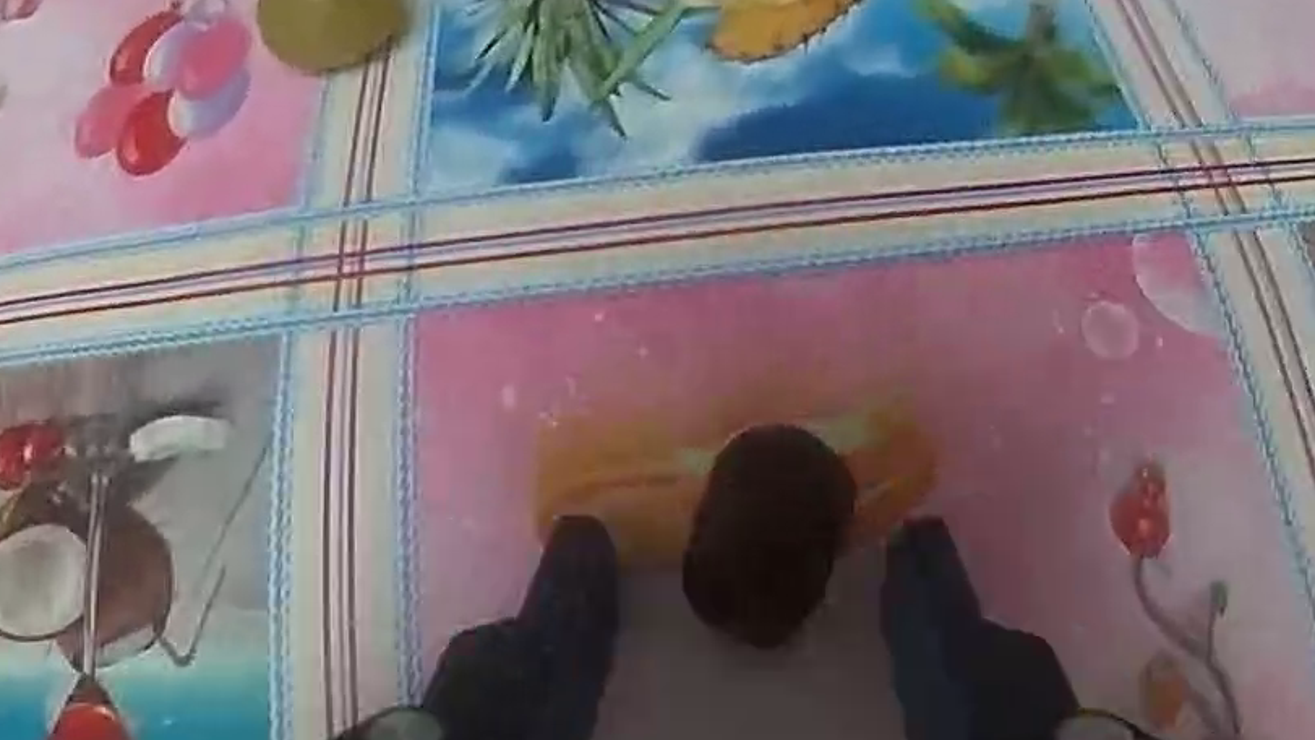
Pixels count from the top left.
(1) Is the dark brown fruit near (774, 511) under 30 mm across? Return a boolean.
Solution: true
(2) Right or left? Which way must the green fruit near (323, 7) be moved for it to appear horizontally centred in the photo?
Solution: right
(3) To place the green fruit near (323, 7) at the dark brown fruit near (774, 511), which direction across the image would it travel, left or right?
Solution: right
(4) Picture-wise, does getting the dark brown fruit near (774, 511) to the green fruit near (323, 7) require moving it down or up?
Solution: up
